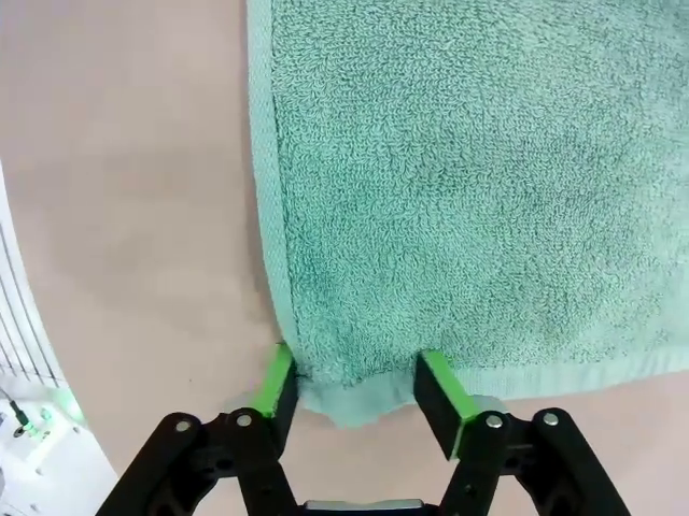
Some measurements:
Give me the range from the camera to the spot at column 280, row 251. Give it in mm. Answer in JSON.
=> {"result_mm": 131}
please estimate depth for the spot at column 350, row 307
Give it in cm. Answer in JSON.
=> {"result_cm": 13.9}
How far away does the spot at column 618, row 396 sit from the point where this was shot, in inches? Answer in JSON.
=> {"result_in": 6.2}
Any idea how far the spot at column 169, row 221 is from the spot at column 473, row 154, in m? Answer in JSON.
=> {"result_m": 0.105}
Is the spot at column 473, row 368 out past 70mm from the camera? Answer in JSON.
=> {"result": true}
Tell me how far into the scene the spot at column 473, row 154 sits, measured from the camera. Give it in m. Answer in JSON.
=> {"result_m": 0.116}
